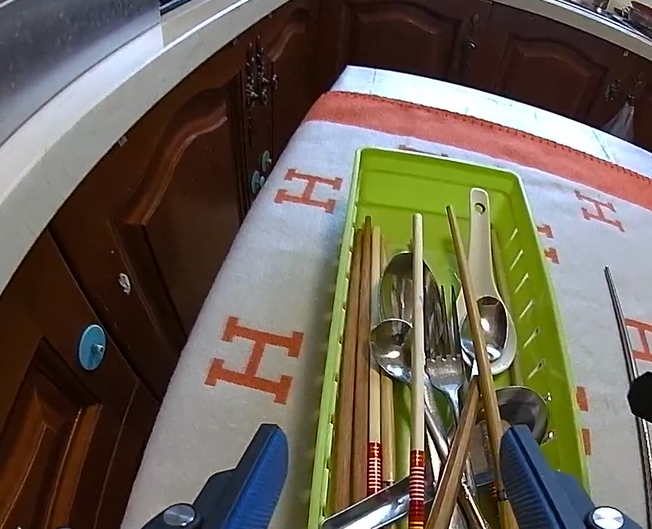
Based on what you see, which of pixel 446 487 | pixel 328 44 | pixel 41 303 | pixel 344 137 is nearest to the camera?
pixel 446 487

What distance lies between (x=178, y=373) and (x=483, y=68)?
0.919 m

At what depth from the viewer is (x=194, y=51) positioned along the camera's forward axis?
34.5 centimetres

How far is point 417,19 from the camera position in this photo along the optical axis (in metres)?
0.807

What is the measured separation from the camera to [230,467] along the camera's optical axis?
0.186m

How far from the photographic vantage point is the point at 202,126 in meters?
0.459

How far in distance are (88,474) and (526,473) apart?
1.148 ft

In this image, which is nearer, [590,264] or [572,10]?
[590,264]

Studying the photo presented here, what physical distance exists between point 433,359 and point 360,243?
9.7cm

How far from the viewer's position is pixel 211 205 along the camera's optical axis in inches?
21.01

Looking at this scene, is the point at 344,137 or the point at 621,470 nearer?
the point at 621,470

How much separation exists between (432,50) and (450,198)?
0.714 m

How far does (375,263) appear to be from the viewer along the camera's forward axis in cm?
26.5

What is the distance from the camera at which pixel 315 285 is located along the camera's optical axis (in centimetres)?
26.3

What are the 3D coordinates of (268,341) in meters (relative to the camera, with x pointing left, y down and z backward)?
(0.033, 0.042, -0.235)

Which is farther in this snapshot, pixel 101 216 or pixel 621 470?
pixel 101 216

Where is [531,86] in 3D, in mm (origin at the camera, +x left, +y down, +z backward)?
(-457, -435, -852)

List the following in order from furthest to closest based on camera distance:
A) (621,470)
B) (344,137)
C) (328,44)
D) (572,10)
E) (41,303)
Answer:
1. (328,44)
2. (572,10)
3. (344,137)
4. (41,303)
5. (621,470)

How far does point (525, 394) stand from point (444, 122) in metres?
0.319

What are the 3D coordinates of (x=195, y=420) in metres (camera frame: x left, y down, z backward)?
(0.069, 0.077, -0.201)

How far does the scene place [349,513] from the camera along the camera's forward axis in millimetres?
148

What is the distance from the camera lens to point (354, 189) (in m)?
0.251

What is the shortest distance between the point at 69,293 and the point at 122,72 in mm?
164
